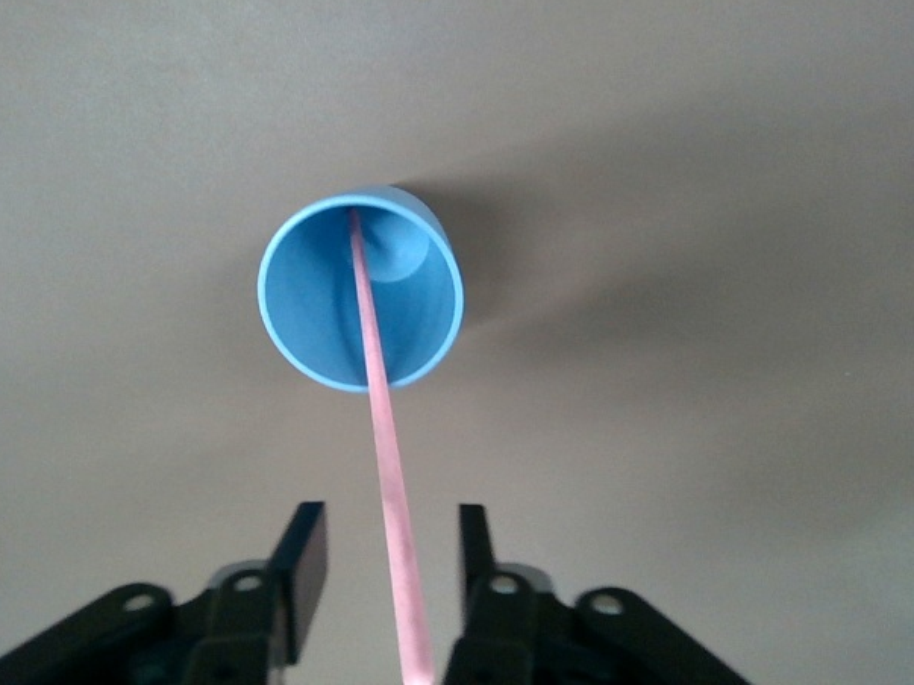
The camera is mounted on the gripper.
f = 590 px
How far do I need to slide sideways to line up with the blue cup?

45 millimetres left or so.

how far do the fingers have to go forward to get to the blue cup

Still 106 millimetres.

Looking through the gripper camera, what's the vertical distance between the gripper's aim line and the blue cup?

Move 68 millimetres up.

